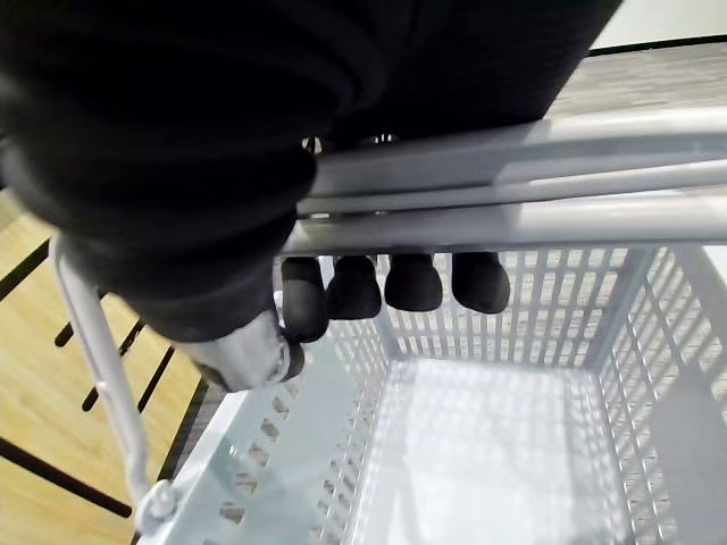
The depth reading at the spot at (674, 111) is 0.07 meters.
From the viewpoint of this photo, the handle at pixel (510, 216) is 0.08 meters away.
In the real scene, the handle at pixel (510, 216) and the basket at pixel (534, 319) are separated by 0.26 meters, point to point.
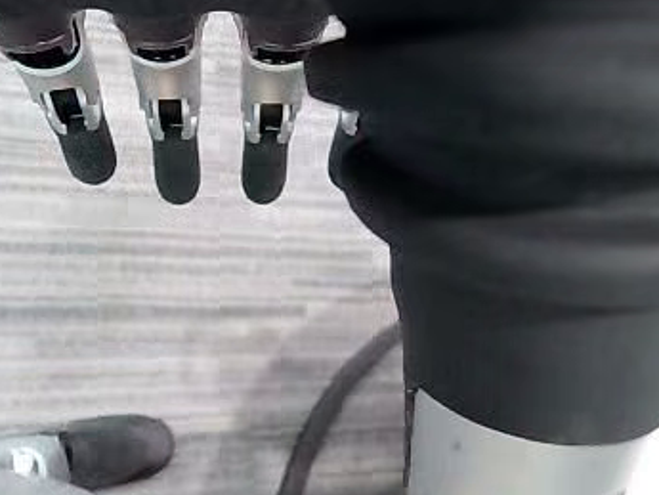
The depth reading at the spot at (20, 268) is 0.54 meters.
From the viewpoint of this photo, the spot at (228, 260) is 0.64 meters away.
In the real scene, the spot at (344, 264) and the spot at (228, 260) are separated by 0.14 meters, point to point.
